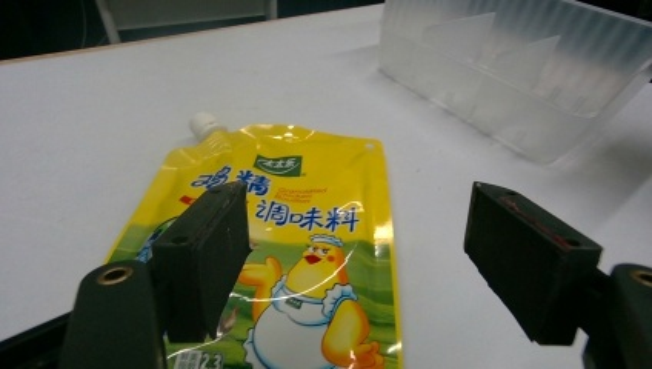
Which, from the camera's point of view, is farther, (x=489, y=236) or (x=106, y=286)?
(x=489, y=236)

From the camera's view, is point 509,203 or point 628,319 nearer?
point 628,319

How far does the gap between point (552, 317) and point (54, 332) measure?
100 millimetres

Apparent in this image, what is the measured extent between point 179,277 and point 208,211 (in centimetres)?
1.9

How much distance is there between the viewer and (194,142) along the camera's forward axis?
1.229 ft

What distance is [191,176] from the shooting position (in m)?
0.324

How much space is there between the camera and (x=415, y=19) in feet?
1.588

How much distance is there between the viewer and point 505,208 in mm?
86

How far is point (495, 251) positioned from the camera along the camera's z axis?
9.0 cm

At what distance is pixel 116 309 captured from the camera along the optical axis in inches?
2.18

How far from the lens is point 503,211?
0.283 feet

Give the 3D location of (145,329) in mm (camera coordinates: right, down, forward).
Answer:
(-28, 22, 51)

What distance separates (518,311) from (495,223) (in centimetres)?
2.2

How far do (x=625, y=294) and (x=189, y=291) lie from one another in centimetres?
8.3

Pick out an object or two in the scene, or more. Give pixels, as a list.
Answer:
- yellow spouted pouch (292, 254)

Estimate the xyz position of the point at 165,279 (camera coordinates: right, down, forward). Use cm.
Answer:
(-3.3, 2.0, 6.9)

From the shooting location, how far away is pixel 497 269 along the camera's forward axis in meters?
0.090

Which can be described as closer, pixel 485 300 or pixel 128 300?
pixel 128 300
